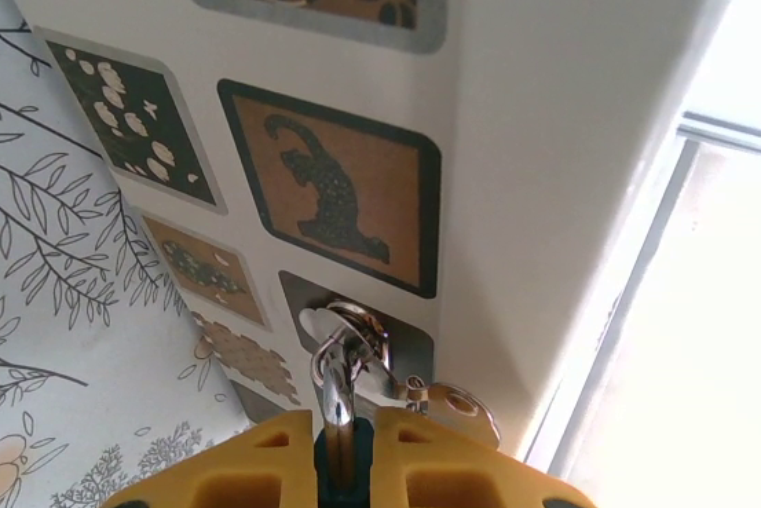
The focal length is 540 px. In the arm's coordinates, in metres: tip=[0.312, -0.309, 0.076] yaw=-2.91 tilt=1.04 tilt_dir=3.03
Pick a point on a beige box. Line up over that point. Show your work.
Beige box: at (519, 113)
Spot straight below the gripper: (101, 299)
Error right in the picture ≈ 0.011 m
Error up in the picture ≈ 0.062 m
Picture right, in the arm's axes = (cos(yaw), sin(yaw)) = (cos(-2.91), sin(-2.91)) = (-0.973, -0.230)
Picture up, in the arm's axes = (-sin(yaw), cos(yaw)) = (0.230, -0.973)
Move = error right · picture right + error up · picture up = 0.011 · (-0.973, -0.230) + 0.062 · (0.230, -0.973) = (0.004, -0.063) m
New position = tip + move = (0.312, -0.309) + (0.004, -0.063) = (0.316, -0.372) m
Length of the move = √(0.004² + (-0.063)²) = 0.063 m
Already lined up (within 0.02 m)? 0.063 ≥ 0.02, so no
